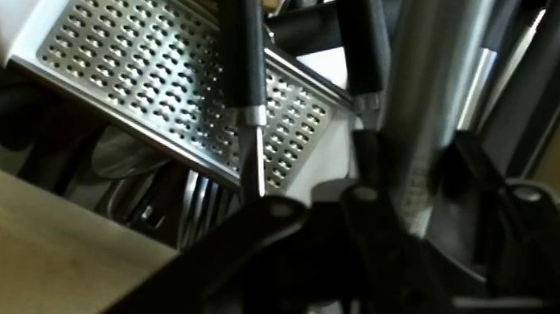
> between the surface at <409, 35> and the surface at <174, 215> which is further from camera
I'd go with the surface at <174, 215>.
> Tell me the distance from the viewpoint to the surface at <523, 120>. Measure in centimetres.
Estimated at 31.0 cm.
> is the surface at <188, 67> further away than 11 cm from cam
yes
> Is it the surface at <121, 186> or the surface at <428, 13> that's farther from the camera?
The surface at <121, 186> is farther.
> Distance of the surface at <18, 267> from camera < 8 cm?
no
